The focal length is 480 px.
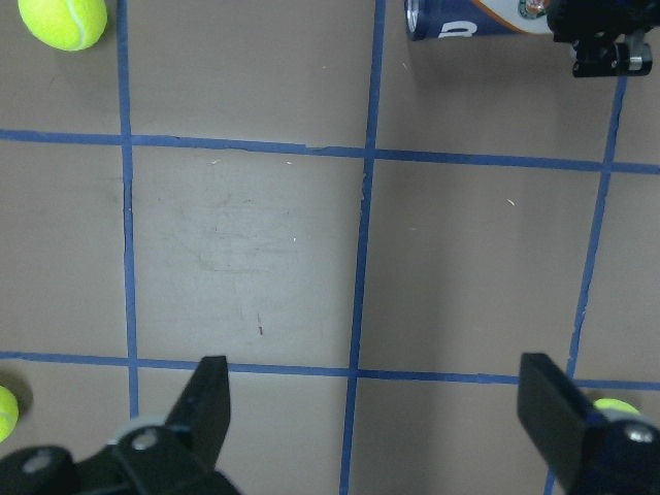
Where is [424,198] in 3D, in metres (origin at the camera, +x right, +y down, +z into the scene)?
(0.087, -0.048, 0.491)

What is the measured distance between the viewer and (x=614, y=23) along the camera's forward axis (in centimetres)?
30.1

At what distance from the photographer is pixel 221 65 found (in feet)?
1.510

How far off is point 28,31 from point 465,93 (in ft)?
1.375

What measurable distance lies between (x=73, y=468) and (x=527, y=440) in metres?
0.561

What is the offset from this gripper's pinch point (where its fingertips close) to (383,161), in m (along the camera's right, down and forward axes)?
(0.033, -0.123, 0.323)

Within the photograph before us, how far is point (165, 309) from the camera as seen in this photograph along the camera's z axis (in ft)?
1.689

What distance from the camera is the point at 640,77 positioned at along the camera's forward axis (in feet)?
1.531

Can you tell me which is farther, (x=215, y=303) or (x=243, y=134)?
(x=215, y=303)

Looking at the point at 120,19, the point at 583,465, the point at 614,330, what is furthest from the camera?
the point at 614,330

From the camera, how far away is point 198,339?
52.3cm

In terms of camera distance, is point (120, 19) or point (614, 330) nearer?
point (120, 19)

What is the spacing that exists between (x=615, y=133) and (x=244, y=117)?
367mm

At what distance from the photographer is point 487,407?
0.544 metres

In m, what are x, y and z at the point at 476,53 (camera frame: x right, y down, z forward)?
(0.132, -0.184, 0.460)

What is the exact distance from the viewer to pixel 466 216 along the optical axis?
0.495m

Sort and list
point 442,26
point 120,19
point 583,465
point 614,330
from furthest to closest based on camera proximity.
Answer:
1. point 614,330
2. point 120,19
3. point 442,26
4. point 583,465

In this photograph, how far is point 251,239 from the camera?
19.63 inches

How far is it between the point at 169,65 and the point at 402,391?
0.415 m

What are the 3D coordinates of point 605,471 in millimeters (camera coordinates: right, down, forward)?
(44, 38, 80)

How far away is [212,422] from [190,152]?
395 mm

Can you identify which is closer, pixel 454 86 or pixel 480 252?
pixel 454 86

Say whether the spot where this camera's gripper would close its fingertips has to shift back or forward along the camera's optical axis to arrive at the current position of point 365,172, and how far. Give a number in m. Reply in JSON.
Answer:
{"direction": "forward", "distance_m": 0.325}

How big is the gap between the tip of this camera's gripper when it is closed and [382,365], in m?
0.385

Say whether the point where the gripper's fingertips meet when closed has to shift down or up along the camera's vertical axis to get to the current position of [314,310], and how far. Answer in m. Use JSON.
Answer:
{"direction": "down", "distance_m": 0.031}

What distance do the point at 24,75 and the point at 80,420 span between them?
37.0 centimetres

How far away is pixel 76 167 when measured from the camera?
48.0 cm
